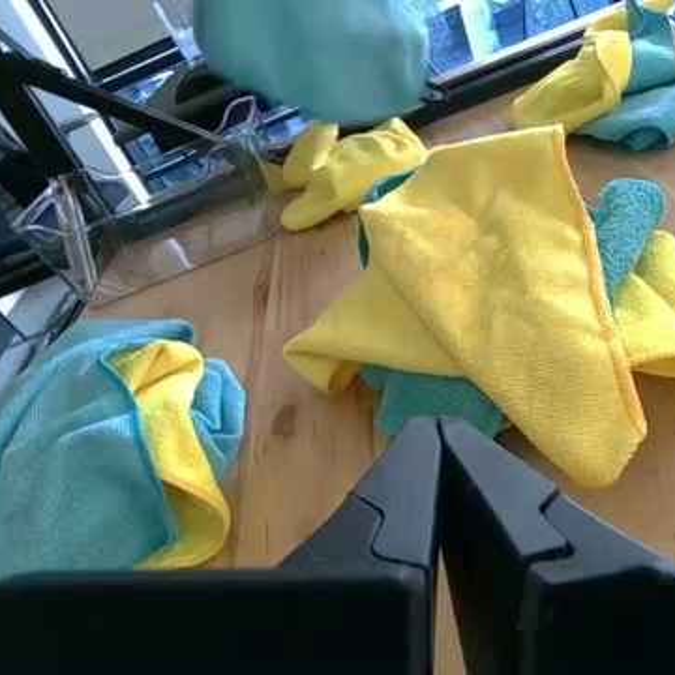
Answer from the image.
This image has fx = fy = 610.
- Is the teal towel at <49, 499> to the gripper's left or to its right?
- left
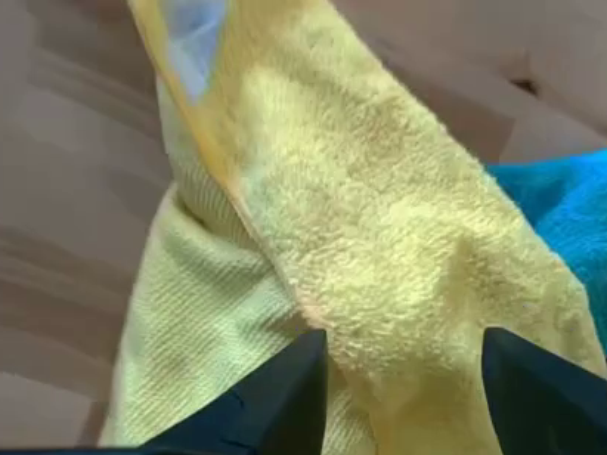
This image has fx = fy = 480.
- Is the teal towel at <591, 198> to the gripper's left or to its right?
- right
